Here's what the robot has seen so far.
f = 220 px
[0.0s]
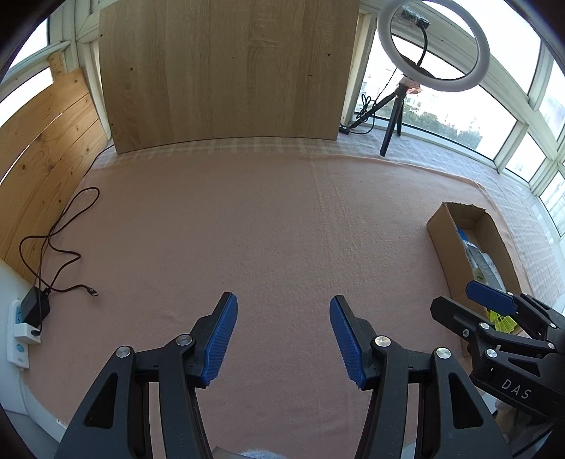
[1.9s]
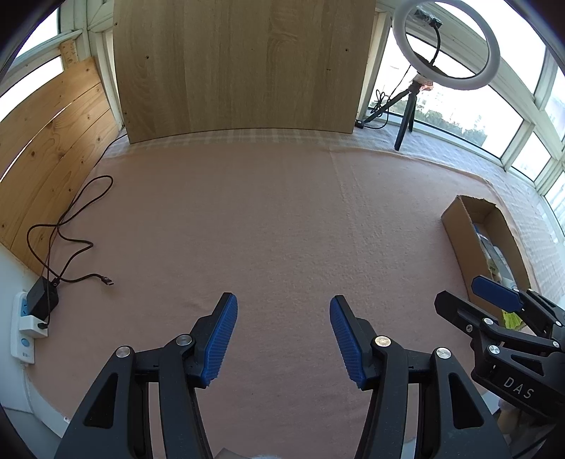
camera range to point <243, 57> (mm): 311
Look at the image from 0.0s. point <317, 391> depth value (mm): 199
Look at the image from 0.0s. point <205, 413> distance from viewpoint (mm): 173
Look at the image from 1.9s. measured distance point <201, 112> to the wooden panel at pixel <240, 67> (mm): 133
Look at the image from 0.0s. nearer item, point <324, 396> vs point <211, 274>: point <324, 396>
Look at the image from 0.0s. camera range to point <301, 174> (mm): 388
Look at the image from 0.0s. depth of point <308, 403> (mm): 191
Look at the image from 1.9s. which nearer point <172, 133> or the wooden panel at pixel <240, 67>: wooden panel at pixel <240, 67>
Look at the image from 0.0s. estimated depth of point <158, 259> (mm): 269
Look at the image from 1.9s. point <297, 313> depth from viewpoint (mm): 239
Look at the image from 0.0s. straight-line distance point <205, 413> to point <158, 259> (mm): 210
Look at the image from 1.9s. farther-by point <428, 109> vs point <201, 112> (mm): 128
